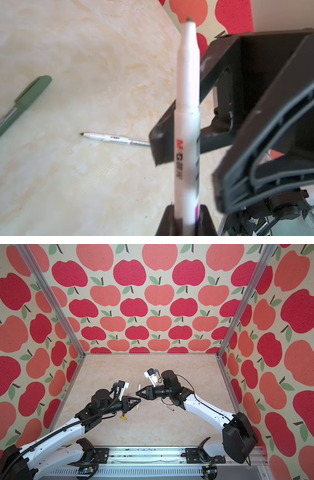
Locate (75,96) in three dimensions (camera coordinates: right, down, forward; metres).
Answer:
(-0.127, -0.034, 0.332)

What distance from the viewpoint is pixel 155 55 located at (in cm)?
52.2

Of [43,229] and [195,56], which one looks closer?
[195,56]

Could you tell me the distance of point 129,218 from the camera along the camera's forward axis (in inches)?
11.71

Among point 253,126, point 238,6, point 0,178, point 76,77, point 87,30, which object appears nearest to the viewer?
point 253,126

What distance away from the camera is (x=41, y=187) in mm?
256

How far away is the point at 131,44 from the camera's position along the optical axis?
0.479m

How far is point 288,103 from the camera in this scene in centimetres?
6.2

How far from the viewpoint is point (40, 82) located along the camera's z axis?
0.984 ft

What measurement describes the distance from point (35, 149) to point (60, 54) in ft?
0.527

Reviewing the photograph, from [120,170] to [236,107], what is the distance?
0.242 meters

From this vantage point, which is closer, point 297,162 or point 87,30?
point 297,162

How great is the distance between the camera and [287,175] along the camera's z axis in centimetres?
7.5

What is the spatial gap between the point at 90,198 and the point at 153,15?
1.754 ft

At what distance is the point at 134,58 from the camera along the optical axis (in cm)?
46.3

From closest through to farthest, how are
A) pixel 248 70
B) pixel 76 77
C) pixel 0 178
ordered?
pixel 248 70 < pixel 0 178 < pixel 76 77

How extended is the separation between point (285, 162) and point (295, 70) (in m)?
0.038

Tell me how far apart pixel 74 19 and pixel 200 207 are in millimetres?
428

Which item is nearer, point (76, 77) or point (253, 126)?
point (253, 126)

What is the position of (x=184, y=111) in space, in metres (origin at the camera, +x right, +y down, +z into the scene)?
(0.010, -0.002, 0.070)

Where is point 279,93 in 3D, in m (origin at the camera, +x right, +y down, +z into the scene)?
(0.046, -0.008, 0.065)

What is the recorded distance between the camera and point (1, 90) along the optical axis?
27.7cm

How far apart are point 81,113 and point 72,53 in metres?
0.115
